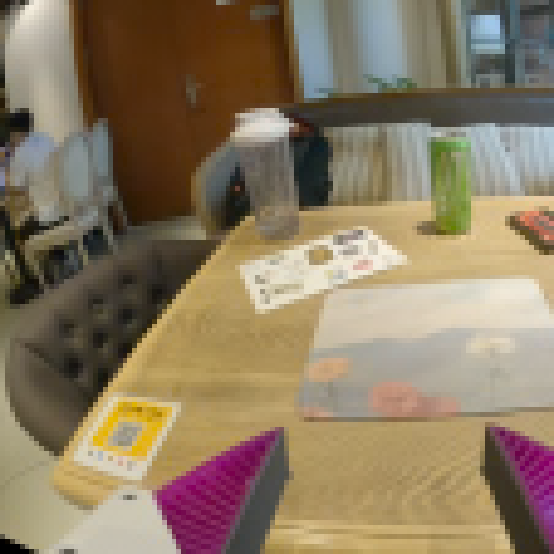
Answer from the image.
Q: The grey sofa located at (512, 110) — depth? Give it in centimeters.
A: The camera is separated from the grey sofa located at (512, 110) by 134.5 centimeters.
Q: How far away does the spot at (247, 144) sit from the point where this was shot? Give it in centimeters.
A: From where the picture was taken, the spot at (247, 144) is about 63.5 centimeters away.
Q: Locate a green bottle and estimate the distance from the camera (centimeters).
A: (448, 188), 56.8 centimeters
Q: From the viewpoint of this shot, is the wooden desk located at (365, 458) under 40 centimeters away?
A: yes
